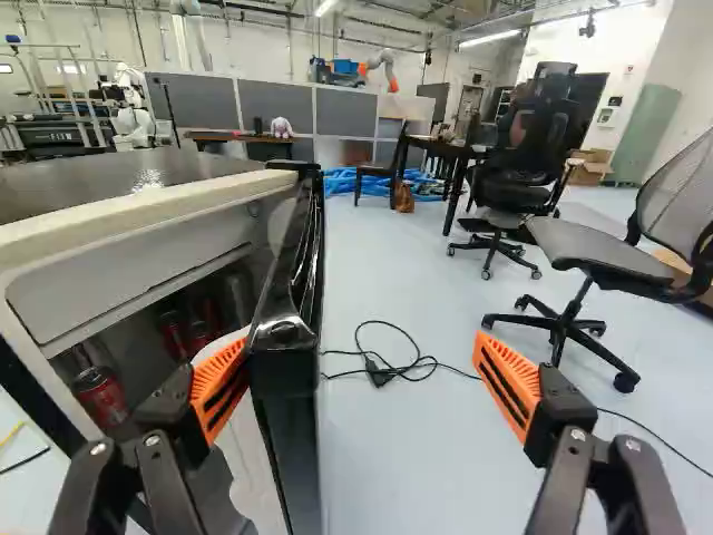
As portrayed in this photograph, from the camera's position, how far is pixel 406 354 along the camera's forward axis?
1211 mm

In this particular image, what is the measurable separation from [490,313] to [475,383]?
1.503 ft

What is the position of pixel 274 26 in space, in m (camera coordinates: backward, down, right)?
(-5.636, -5.437, -1.993)

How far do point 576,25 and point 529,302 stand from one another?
6.401 m

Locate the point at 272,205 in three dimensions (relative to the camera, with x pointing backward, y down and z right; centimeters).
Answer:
(-54.5, -14.8, -19.4)

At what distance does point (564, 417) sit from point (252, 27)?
801.8cm

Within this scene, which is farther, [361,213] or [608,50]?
[608,50]

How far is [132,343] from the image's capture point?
57.5 cm

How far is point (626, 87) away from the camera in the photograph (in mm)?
4349

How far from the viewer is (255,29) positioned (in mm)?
5559

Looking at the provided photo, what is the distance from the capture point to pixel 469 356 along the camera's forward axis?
1238mm

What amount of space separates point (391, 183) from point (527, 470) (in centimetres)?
289.4

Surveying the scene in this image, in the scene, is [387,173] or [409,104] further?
[409,104]

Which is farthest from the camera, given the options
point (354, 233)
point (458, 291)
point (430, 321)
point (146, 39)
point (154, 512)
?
point (146, 39)

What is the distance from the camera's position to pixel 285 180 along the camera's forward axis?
47.4 centimetres

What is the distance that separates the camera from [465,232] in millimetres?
2659

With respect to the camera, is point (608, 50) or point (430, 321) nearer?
point (430, 321)

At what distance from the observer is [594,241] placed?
107.8cm

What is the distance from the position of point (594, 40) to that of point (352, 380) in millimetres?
7052

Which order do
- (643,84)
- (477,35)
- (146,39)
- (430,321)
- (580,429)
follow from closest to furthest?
(580,429)
(430,321)
(643,84)
(146,39)
(477,35)

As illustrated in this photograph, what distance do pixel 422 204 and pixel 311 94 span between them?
187.8 centimetres

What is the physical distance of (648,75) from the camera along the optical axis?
4.139 m

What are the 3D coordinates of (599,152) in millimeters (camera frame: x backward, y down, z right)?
(-4716, -2274, 4203)
